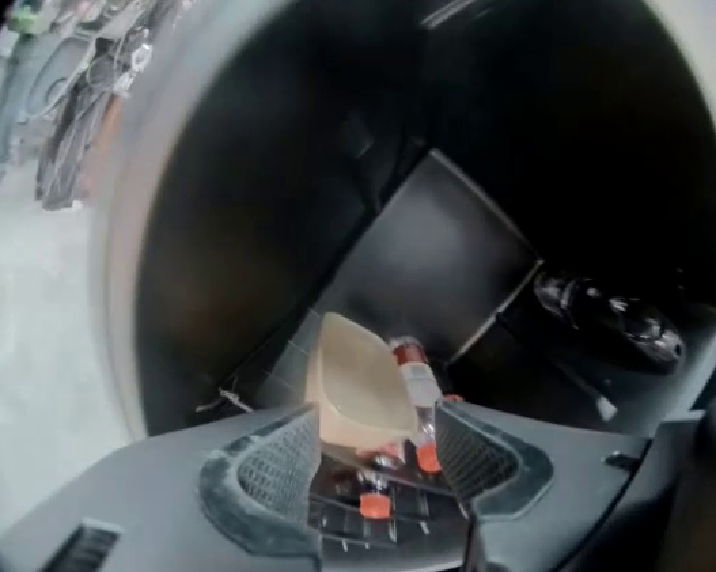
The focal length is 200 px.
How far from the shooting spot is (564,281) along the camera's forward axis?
0.19 meters

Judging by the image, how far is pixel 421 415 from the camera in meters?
0.23

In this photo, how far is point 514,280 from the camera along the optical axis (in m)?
0.33

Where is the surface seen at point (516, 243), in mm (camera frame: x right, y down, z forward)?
(294, -86, 320)

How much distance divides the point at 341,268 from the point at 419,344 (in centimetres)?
20.2

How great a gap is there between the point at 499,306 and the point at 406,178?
0.29 meters

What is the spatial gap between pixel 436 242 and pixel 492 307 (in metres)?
0.17

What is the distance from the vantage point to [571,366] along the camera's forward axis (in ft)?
0.57

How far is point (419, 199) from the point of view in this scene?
0.33 m

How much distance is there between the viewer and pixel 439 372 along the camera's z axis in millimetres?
359

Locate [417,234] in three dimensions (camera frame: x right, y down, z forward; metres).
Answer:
(0.101, -0.090, 0.341)

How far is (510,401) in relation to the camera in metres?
0.23

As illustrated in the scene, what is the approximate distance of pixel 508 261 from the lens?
0.33 metres

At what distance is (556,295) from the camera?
0.20m

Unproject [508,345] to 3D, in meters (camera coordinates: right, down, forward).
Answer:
(0.257, 0.099, 0.288)
